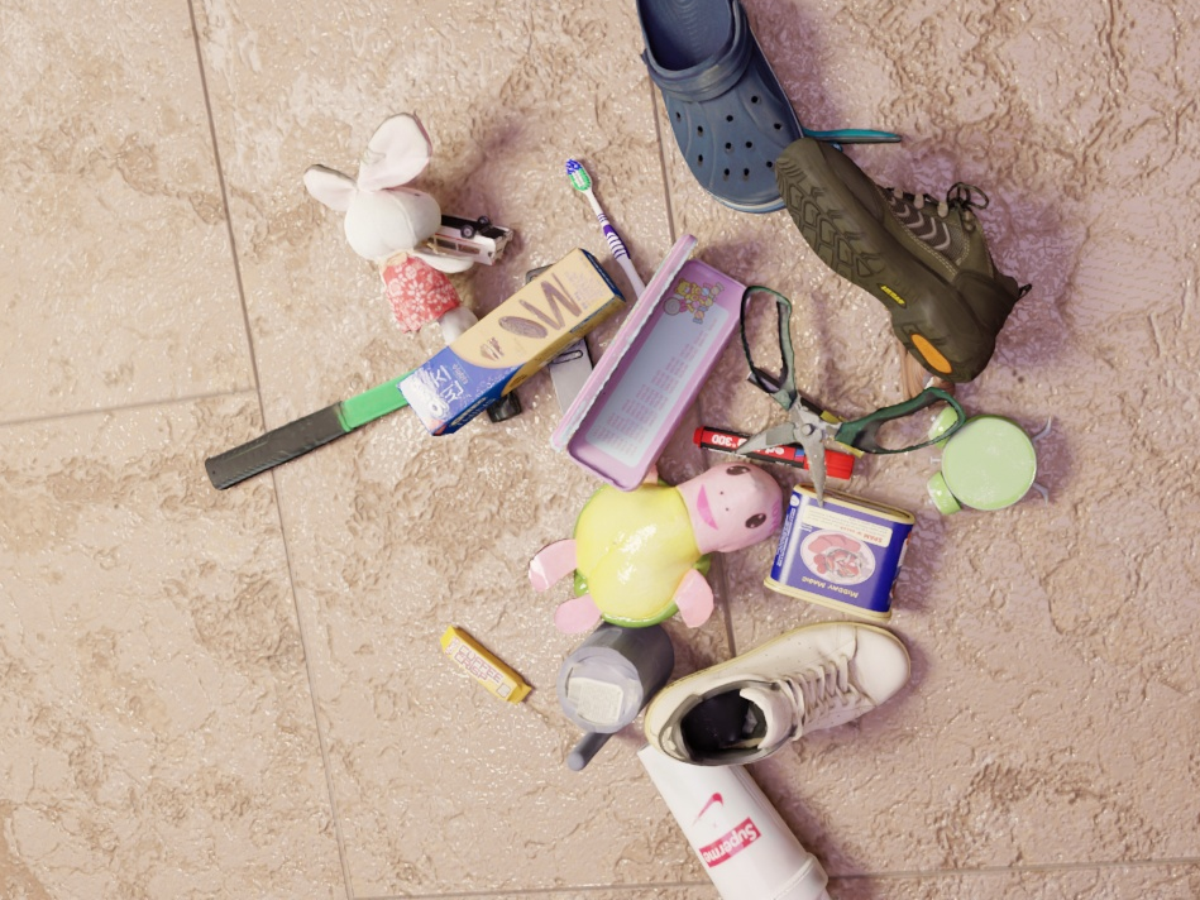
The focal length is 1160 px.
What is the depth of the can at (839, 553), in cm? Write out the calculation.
Opposite edges: (779, 535), (899, 569)
True size across the line of sight ≈ 11.0 cm
Size in the image = √((899 - 779)² + (569 - 535)²) = 125 px
Depth = focal length · true size / size in the image = 1160 · 11.0 / 125 = 102.1 cm
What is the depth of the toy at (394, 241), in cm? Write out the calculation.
Opposite edges: (366, 148), (474, 323)
True size across the line of sight ≈ 17.8 cm
Size in the image = √((474 - 366)² + (323 - 148)²) = 206 px
Depth = focal length · true size / size in the image = 1160 · 17.8 / 206 = 100.2 cm
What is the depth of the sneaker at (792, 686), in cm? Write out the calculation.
Opposite edges: (653, 748), (900, 640)
True size across the line of sight ≈ 23.0 cm
Size in the image = √((900 - 653)² + (748 - 640)²) = 270 px
Depth = focal length · true size / size in the image = 1160 · 23.0 / 270 = 98.8 cm
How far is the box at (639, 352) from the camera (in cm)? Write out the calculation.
Opposite edges: (716, 269), (589, 470)
True size across the line of sight ≈ 20.1 cm
Size in the image = √((716 - 589)² + (470 - 269)²) = 238 px
Depth = focal length · true size / size in the image = 1160 · 20.1 / 238 = 98.0 cm
